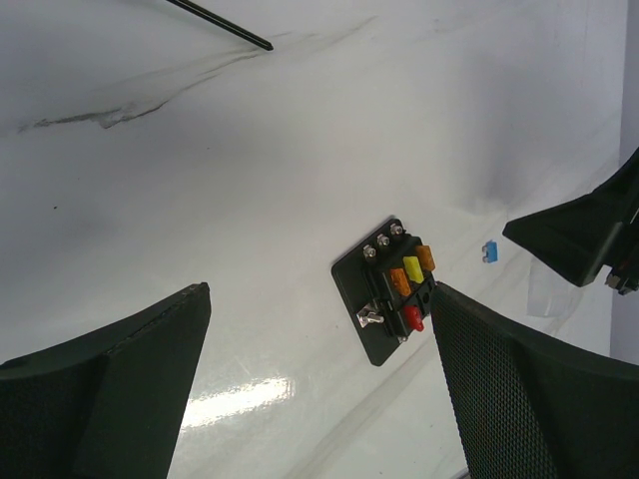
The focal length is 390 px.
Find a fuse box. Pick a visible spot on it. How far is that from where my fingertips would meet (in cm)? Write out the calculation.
Where the fingertips would meet: at (303, 288), depth ≈ 15.0 cm
Fuse box: at (384, 299), depth ≈ 26.2 cm
Forward = object depth − fingertip depth = 26.2 − 15.0 = 11.2 cm
Right of the fingertips ≈ 5.0 cm
Down from the fingertips ≈ 2.1 cm
Distance = √(forward² + right² + down²) = √(11.2² + 5.0² + 2.1²) = 12.4 cm
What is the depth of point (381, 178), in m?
0.277
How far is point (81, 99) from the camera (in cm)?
16.3
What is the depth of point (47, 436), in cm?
6.4
